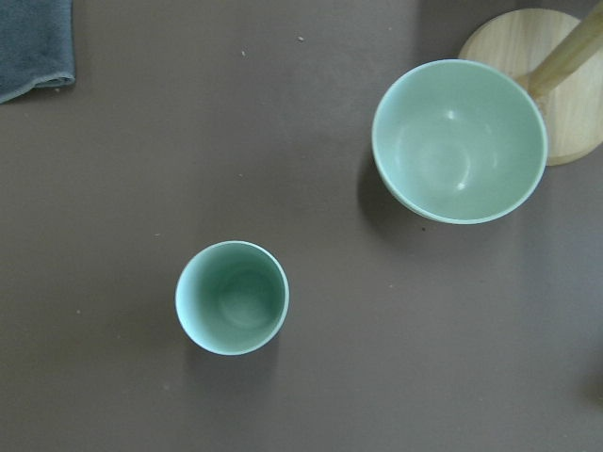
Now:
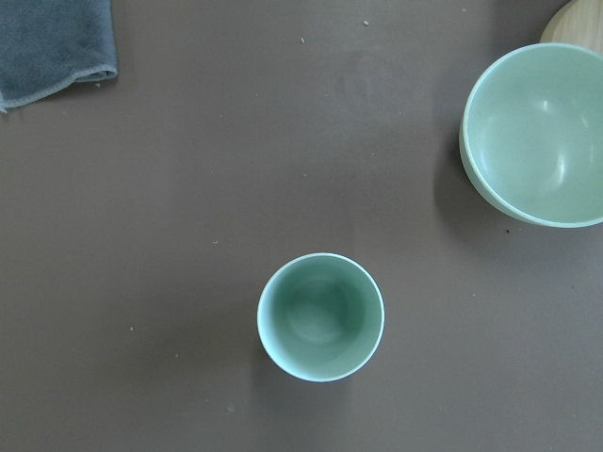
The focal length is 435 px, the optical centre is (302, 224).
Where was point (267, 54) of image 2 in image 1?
[211, 65]
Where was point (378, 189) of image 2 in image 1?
[307, 189]
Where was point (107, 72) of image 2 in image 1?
[65, 79]
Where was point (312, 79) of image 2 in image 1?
[251, 88]
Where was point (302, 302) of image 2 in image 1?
[234, 290]
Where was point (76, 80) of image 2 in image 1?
[36, 85]
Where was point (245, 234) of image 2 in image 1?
[185, 228]
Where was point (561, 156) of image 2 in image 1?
[468, 161]
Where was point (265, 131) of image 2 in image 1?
[206, 134]
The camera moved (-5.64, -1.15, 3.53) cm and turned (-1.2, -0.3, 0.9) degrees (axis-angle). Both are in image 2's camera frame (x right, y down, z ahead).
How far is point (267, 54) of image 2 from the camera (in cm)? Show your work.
In image 1: (211, 65)
Lens distortion: small
With the camera's turn undone = (211, 65) rotated by (1.2, 0.3, -0.9) degrees = (210, 56)
Disparity in x = 210 - 267 = -57 px
Pixels from centre = 210 - 302 = -92 px
Depth = (focal length × move right - pixels from centre × move ahead) / disparity = (435 × (-5.64) - (-92) × 3.53) / (-57) = (-2453.4 - (-324.76)) / (-57) = -2128.64 / (-57) = 37.3 cm
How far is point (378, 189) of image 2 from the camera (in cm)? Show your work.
In image 1: (307, 189)
Lens distortion: small
With the camera's turn undone = (307, 189) rotated by (1.2, 0.3, -0.9) degrees = (309, 180)
Disparity in x = 309 - 378 = -69 px
Pixels from centre = 309 - 302 = 7 px
Depth = (focal length × move right - pixels from centre × move ahead) / disparity = (435 × (-5.64) - 7 × 3.53) / (-69) = (-2453.4 - 24.71) / (-69) = -2478.11 / (-69) = 35.9 cm
